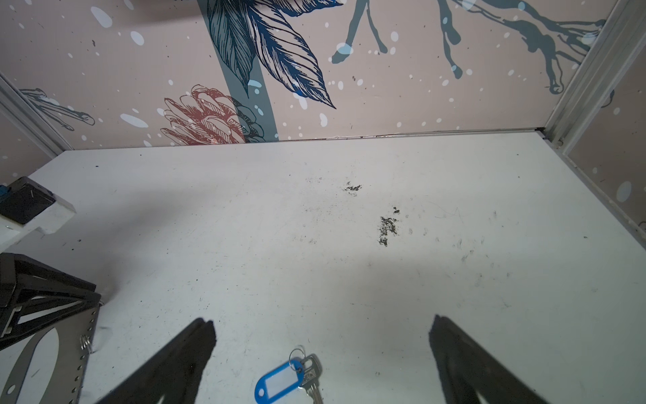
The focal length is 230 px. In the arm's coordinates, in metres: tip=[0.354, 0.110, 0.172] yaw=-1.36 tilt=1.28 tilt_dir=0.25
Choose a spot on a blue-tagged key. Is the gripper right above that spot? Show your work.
Blue-tagged key: pixel (283, 379)
Going straight down, the gripper lands at: (343, 396)
Offset right in the image ~ -0.056 m
Offset up in the image ~ 0.013 m
Image right, in the arm's axes = (cos(yaw), sin(yaw)) = (cos(-1.36), sin(-1.36)) = (0.209, -0.978)
Image up, in the arm's axes = (-sin(yaw), cos(yaw)) = (0.978, 0.209)
Move = offset right * image right + offset up * image up = -0.056 * (0.209, -0.978) + 0.013 * (0.978, 0.209) = (0.001, 0.057) m
New position = tip + move = (0.354, 0.110) + (0.001, 0.057) = (0.355, 0.167) m
Distance to move = sqrt(0.001**2 + 0.057**2) = 0.057 m
Lined up (within 0.02 m)? 0.057 >= 0.02, so no
